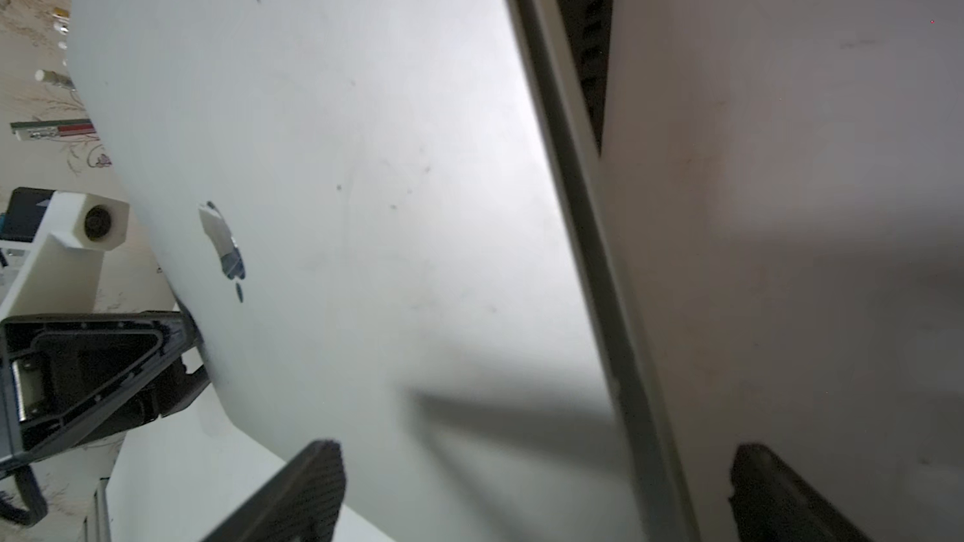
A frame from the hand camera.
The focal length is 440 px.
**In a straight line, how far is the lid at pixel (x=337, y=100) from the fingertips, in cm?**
Estimated at 8 cm.

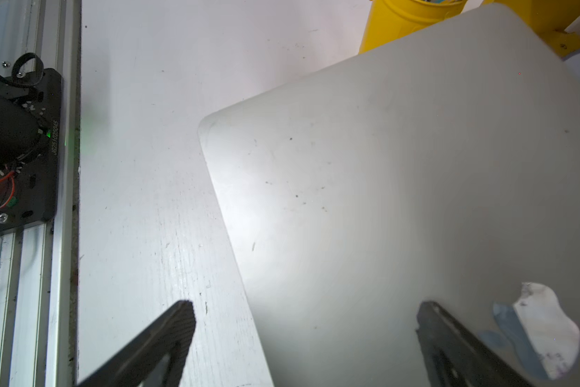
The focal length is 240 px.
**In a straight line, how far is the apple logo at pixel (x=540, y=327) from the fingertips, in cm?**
Estimated at 10 cm.

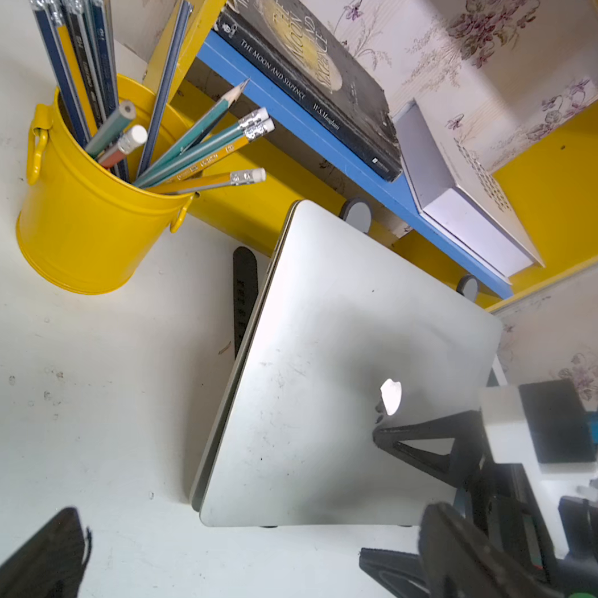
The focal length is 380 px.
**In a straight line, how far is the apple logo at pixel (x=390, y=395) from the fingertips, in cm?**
Estimated at 25 cm.

